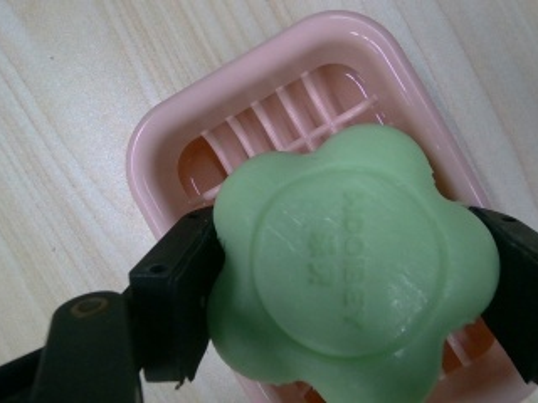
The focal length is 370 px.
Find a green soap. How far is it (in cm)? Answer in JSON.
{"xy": [360, 272], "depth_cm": 6.7}
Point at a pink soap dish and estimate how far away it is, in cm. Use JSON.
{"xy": [328, 79], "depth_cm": 10.9}
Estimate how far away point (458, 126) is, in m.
0.129
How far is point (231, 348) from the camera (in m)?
0.073
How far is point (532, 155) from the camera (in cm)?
12.8
